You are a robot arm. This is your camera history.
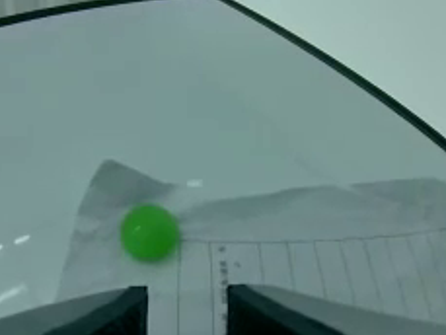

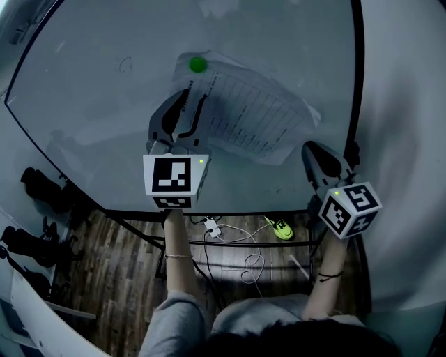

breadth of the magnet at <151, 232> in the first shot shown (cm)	3.1
